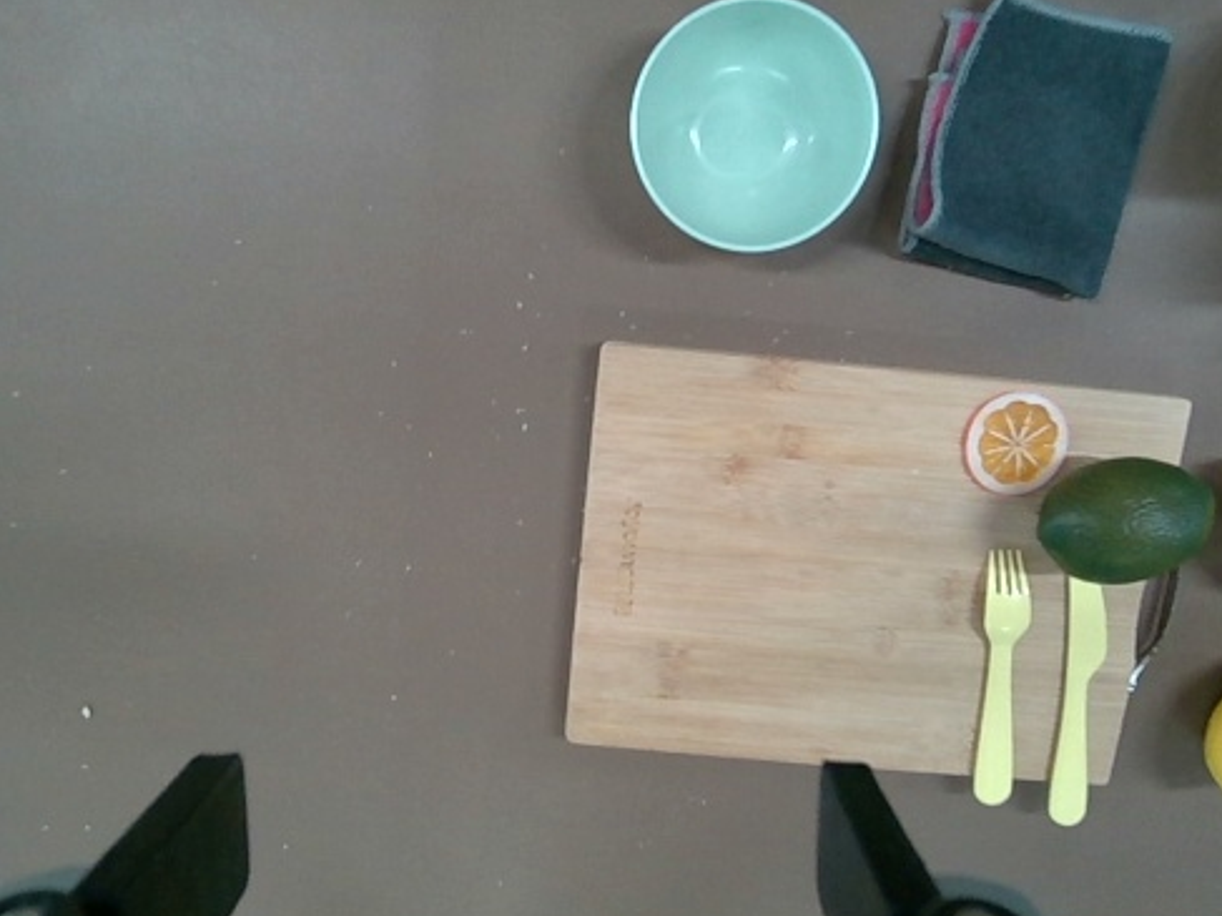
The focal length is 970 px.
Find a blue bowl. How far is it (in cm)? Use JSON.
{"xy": [754, 126], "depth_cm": 50.6}
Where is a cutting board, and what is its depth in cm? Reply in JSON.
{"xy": [791, 533], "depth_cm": 54.8}
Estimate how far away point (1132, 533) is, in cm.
48.4
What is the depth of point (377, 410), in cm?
55.1
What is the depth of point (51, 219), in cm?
53.2
